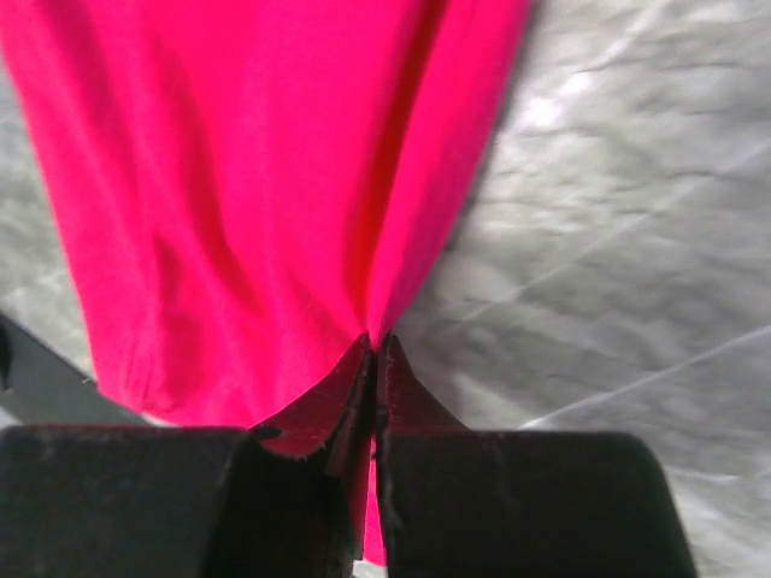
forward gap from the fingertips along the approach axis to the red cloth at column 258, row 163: 4.4 centimeters
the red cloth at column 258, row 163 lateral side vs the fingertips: left
